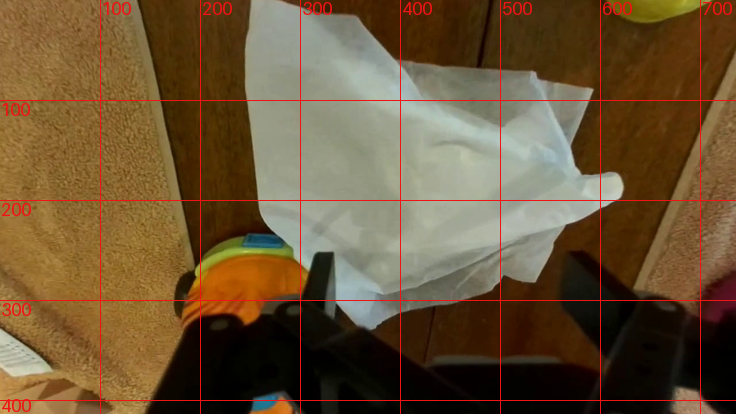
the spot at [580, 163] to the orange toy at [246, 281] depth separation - 0.034 m
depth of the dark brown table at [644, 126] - 0.249 m
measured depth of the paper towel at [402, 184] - 0.244 m
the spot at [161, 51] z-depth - 0.216 m
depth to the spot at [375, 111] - 0.221 m
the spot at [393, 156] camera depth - 0.235 m
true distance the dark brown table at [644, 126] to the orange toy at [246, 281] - 0.245 m
